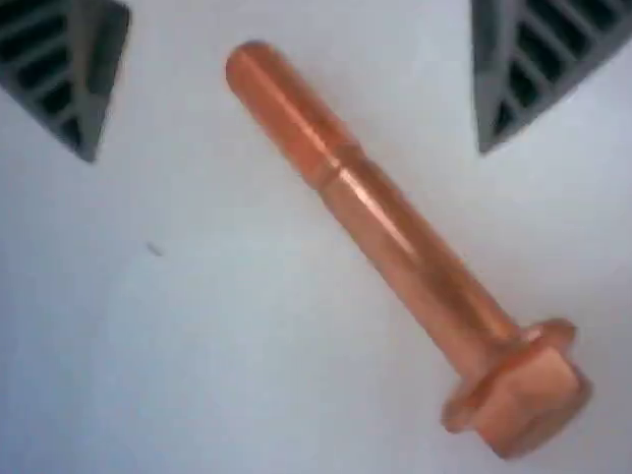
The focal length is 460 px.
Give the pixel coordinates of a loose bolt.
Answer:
(399, 260)

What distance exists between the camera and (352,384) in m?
0.163

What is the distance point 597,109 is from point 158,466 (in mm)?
188

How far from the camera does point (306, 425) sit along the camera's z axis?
16.5 centimetres

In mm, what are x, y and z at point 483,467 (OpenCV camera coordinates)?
(64, 88, 180)

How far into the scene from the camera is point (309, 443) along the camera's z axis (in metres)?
0.167

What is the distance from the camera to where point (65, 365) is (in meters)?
0.149

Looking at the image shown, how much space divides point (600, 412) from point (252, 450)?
0.132m

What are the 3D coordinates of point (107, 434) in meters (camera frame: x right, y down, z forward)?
(-0.071, 0.067, 0.157)

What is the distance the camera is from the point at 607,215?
0.516 feet

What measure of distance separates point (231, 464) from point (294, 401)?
0.033 meters

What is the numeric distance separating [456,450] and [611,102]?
13.1 cm

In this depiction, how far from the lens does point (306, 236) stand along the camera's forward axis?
14.7 cm

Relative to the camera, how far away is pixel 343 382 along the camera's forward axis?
162 millimetres

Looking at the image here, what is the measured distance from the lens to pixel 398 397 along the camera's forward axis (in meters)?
0.167
